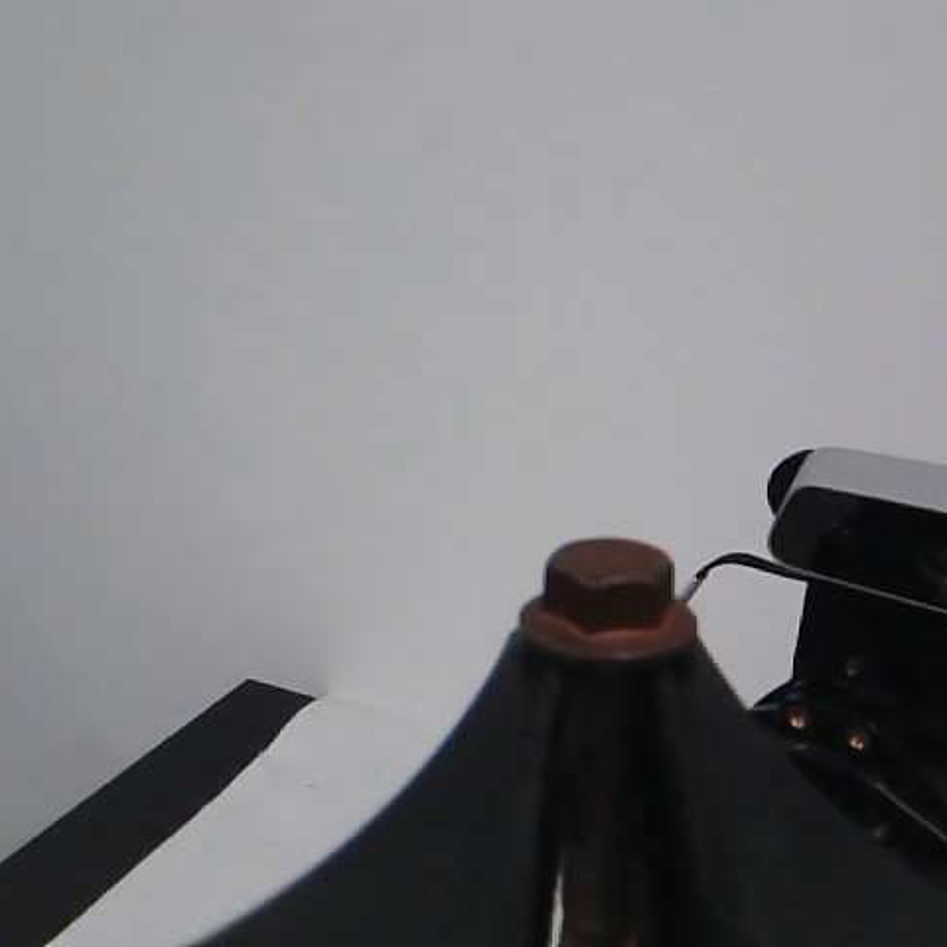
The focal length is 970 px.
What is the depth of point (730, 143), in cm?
58.7
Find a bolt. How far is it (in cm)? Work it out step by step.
Location: (610, 594)
Endpoints: (543, 585), (671, 585)
Size in the image = 671 − 543 = 128 px
Physical size ≈ 1.4 cm
Distance = focal length × physical size ÷ size in the image = 970 × 1.4 ÷ 128 = 10.6 cm
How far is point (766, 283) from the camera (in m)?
0.607
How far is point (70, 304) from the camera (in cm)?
74.7
